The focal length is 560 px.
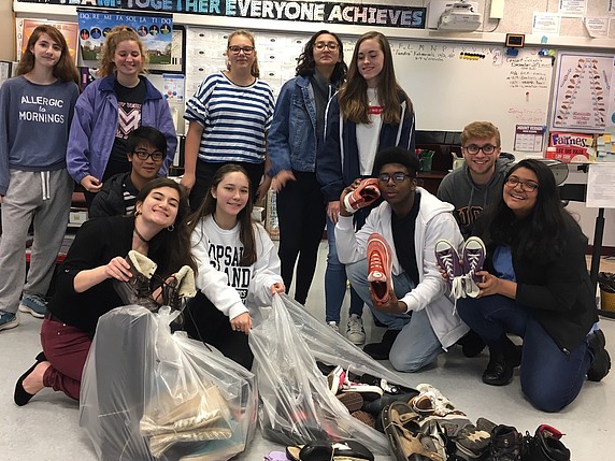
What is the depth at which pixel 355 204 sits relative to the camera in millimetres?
2459

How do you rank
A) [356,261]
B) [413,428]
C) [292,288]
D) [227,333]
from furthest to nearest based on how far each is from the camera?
[292,288]
[356,261]
[227,333]
[413,428]

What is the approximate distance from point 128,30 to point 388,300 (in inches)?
69.3

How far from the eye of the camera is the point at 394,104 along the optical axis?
2700mm

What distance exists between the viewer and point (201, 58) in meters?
5.26

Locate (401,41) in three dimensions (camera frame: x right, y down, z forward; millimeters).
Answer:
(895, -1800, 5319)

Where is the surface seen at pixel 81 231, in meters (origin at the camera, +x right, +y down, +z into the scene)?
(-0.81, 0.00, 1.99)

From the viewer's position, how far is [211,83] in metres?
2.78

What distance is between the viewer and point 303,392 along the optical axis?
1863mm

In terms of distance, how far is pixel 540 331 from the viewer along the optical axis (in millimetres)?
2297

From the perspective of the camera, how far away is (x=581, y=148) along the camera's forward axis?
18.2 ft

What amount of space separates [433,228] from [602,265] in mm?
3269

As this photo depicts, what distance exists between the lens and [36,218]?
2.89 meters

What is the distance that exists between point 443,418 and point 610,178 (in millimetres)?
2166

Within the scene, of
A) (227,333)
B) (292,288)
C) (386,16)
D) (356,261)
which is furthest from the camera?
(386,16)

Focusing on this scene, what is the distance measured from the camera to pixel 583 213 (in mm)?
5616

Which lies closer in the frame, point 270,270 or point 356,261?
point 270,270

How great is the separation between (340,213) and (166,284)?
0.99m

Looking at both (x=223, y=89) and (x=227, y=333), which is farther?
(x=223, y=89)

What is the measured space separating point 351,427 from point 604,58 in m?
5.01

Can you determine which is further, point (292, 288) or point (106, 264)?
point (292, 288)

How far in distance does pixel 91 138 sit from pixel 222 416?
5.43ft

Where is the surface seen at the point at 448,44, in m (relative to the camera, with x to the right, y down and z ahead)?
(1.35, -1.77, 5.34)
